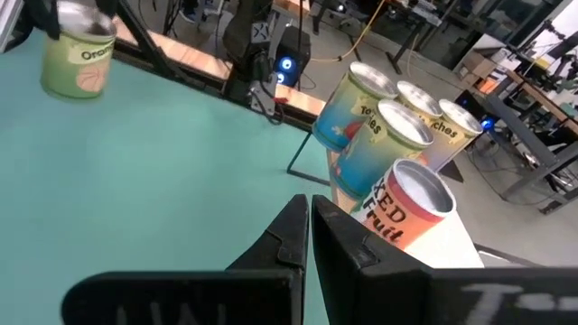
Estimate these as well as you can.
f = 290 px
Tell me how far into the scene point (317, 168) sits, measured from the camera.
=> Approx. 0.586 meters.
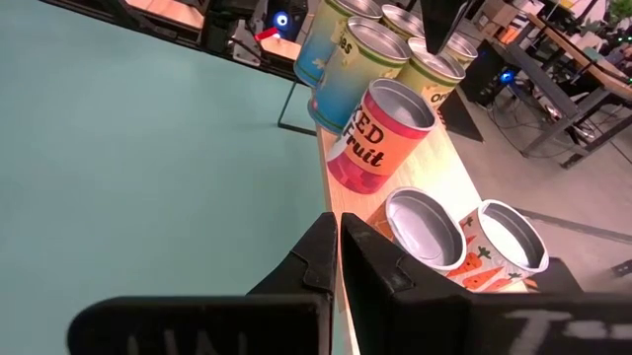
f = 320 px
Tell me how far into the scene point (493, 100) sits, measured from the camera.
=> Approx. 3.151 meters.
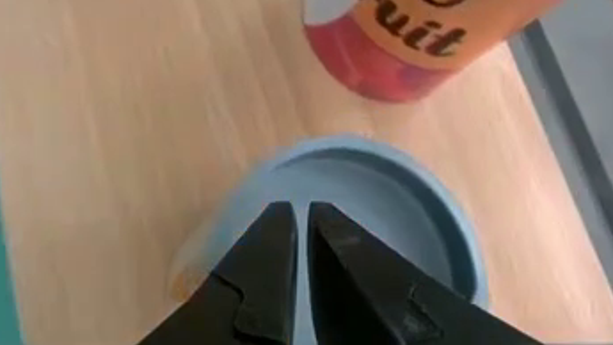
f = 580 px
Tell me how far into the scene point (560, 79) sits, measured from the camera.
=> Approx. 1.627 meters.
